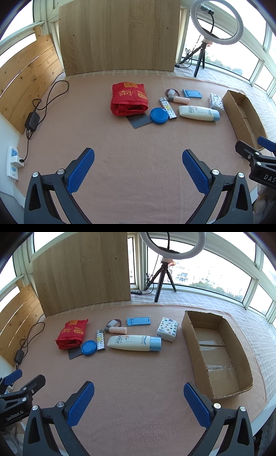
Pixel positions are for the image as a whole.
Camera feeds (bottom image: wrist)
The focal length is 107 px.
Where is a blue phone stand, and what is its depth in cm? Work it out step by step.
Position in the image: (138, 321)
Edge pixels: (127, 321), (150, 321)
Apparent size = 150 - 127 = 23 px
Actual size ≈ 7.9 cm
Distance = focal length × actual size / apparent size = 107 × 7.9 / 23 = 36.8 cm
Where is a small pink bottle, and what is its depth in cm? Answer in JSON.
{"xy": [117, 329], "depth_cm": 31.2}
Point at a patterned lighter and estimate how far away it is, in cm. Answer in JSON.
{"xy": [100, 340], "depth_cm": 29.7}
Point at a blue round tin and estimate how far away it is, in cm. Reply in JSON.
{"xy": [89, 347], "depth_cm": 28.0}
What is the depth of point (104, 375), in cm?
24.7
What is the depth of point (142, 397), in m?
0.215
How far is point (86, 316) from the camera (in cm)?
39.3
